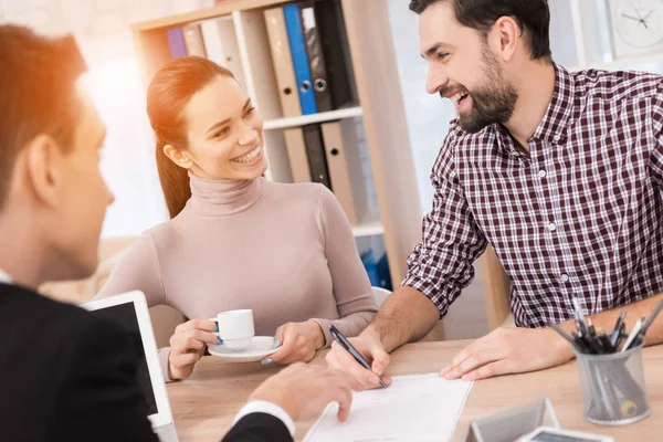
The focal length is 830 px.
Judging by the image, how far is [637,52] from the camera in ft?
7.70

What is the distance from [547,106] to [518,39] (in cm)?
17

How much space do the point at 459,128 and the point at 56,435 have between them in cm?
132

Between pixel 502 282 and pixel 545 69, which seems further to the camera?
pixel 502 282

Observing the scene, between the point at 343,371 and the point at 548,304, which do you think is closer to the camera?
the point at 343,371

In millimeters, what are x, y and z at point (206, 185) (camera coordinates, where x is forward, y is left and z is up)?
(1880, 285, 82)

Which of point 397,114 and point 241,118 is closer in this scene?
point 241,118

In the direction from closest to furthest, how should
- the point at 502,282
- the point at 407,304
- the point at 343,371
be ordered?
the point at 343,371, the point at 407,304, the point at 502,282

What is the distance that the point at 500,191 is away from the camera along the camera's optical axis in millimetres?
1761

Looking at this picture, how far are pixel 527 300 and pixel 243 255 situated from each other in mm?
641

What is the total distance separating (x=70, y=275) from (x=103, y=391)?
15cm

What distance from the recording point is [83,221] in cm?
83

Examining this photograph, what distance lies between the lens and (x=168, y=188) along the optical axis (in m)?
2.05

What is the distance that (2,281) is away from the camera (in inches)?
30.7

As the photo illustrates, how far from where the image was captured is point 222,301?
1.85 m

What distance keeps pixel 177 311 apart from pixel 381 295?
55 centimetres

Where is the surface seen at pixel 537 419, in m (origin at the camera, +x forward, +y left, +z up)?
(1.09, -0.27, -0.26)

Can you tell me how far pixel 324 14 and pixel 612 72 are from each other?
1180 mm

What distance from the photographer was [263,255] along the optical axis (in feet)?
6.17

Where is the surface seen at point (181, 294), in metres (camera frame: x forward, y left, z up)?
(1.88, 0.34, -0.17)

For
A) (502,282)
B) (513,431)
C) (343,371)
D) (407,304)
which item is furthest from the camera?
(502,282)

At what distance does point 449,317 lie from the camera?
9.86 ft

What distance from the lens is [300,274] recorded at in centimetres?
186
